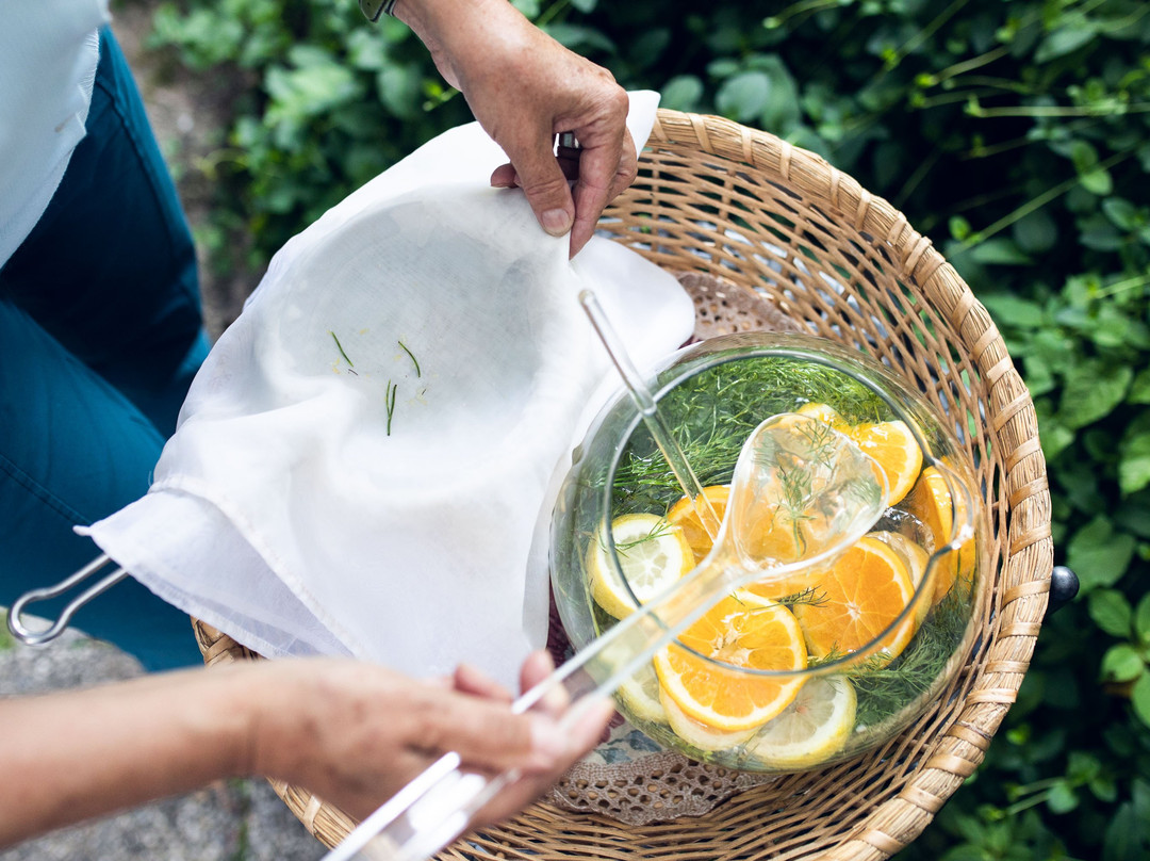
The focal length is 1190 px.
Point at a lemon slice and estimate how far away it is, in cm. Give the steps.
Location: (807, 727)
Edges: (761, 762), (853, 688)
Size in pixels = sqrt((853 - 761)**2 + (762 - 688)**2) = 118 px
Real size ~ 5.8 cm
Depth = focal length * real size / size in pixels = 1190 * 5.8 / 118 = 58.5 cm
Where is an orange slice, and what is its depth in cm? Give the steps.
Location: (737, 649)
Edges: (676, 703), (797, 620)
Size in pixels = sqrt((797 - 676)**2 + (703 - 620)**2) = 147 px
Real size ~ 7.1 cm
Depth = focal length * real size / size in pixels = 1190 * 7.1 / 147 = 57.5 cm
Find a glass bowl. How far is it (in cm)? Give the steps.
Location: (799, 602)
Edges: (657, 374), (891, 733)
Size in pixels = sqrt((891 - 657)**2 + (733 - 374)**2) = 429 px
Real size ~ 21.5 cm
Depth = focal length * real size / size in pixels = 1190 * 21.5 / 429 = 59.6 cm
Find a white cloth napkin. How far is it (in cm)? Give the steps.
Location: (394, 425)
Edges: (229, 632), (652, 98)
Size in pixels = sqrt((652 - 229)**2 + (632 - 98)**2) = 681 px
Real size ~ 36.3 cm
Depth = focal length * real size / size in pixels = 1190 * 36.3 / 681 = 63.4 cm
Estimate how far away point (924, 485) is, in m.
0.61
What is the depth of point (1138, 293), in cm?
83.9
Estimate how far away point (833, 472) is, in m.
0.60
